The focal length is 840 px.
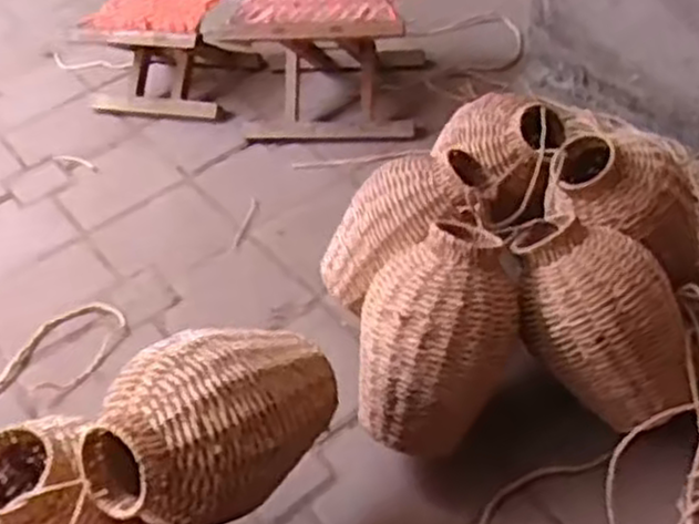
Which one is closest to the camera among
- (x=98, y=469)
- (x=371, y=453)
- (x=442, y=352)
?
(x=98, y=469)

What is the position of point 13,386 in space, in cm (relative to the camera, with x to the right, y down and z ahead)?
(-47.3, 17.4, 122.8)

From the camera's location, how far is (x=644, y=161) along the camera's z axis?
1.04m

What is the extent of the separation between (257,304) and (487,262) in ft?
1.47

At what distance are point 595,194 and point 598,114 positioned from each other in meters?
0.51

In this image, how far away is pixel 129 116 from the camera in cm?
171.2

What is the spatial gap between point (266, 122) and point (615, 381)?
3.023 feet

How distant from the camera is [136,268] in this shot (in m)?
1.38

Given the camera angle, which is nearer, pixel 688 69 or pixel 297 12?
pixel 688 69

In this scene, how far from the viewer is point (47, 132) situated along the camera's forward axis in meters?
1.73

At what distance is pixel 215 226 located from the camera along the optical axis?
143.0 cm

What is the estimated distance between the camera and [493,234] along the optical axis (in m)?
1.01

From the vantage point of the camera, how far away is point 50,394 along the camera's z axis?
1.21m

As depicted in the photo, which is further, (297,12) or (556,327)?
(297,12)

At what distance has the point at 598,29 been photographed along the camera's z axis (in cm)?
142.8

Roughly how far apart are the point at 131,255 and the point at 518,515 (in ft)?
2.52

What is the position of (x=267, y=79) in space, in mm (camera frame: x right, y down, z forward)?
(-174, -390, 1787)

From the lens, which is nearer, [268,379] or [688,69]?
[268,379]

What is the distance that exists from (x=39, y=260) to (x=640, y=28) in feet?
3.52

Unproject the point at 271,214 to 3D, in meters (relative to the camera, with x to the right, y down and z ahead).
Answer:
(-0.131, -0.081, 1.434)

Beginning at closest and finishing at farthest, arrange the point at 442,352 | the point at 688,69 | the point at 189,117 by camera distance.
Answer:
the point at 442,352
the point at 688,69
the point at 189,117

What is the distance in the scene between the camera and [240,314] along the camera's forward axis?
126.2cm

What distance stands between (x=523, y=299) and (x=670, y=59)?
61.7 cm
